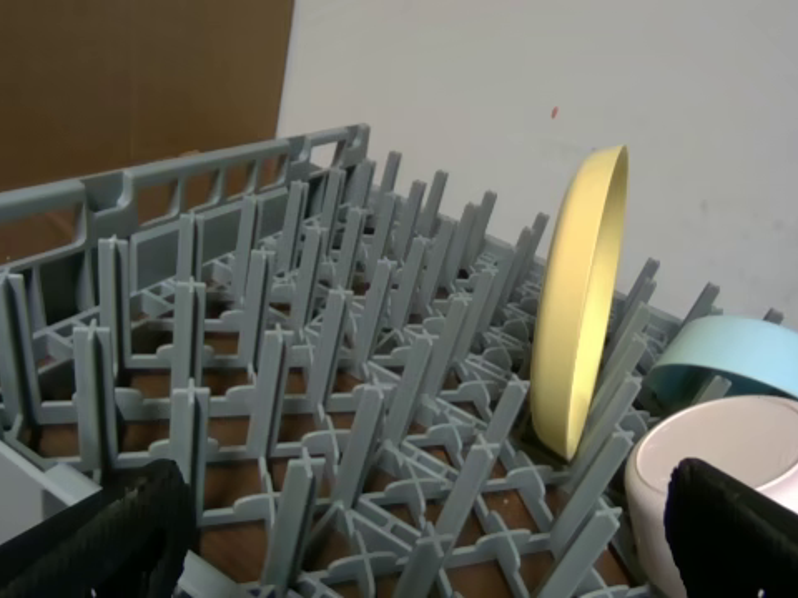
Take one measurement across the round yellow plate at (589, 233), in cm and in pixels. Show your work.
True size ≈ 15.7 cm
Opposite edges: (549, 447), (603, 150)
Size in the image = √((603 − 549)² + (447 − 150)²) = 302 px
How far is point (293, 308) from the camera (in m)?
0.380
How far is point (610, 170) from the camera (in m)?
0.266
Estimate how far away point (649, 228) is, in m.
0.558
